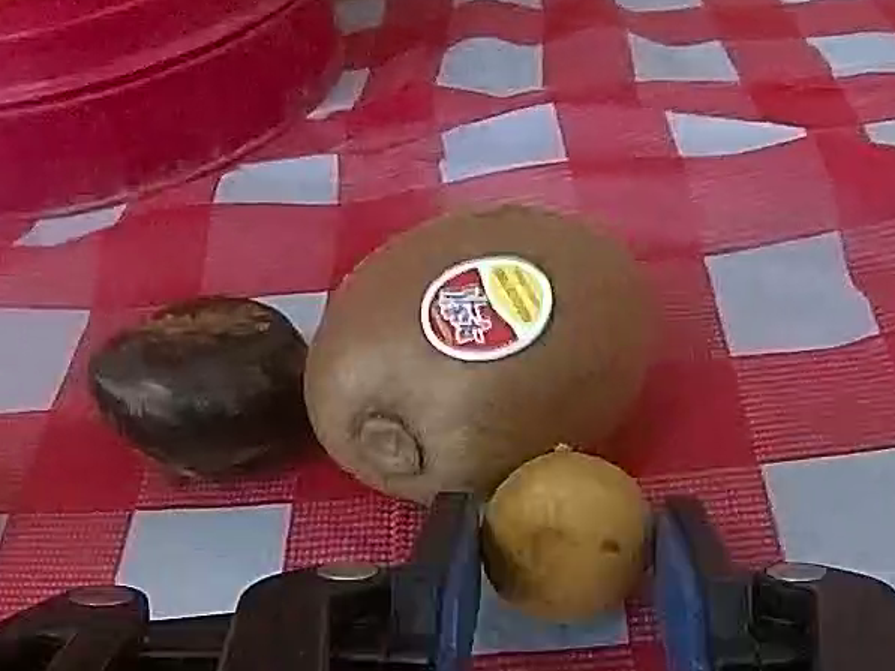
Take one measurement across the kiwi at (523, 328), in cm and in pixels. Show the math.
Physical size ≈ 5.8 cm
Edges: (311, 418), (644, 278)
Apparent size = √((644 − 311)² + (418 − 278)²) = 361 px
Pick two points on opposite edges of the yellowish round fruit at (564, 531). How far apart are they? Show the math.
Physical size ≈ 2.4 cm
Edges: (564, 448), (564, 622)
Apparent size = 622 − 448 = 174 px
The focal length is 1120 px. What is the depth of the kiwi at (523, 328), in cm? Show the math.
Depth = focal length × physical size ÷ apparent size = 1120 × 5.8 ÷ 361 = 18.0 cm
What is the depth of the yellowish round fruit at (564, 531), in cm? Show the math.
Depth = focal length × physical size ÷ apparent size = 1120 × 2.4 ÷ 174 = 15.4 cm
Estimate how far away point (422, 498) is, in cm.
17.0
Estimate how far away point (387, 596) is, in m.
0.106
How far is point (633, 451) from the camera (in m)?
0.194
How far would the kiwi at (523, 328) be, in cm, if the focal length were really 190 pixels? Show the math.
Depth = focal length × physical size ÷ apparent size = 190 × 5.8 ÷ 361 = 3.1 cm
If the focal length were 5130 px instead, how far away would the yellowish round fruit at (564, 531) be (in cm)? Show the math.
Depth = focal length × physical size ÷ apparent size = 5130 × 2.4 ÷ 174 = 70.8 cm
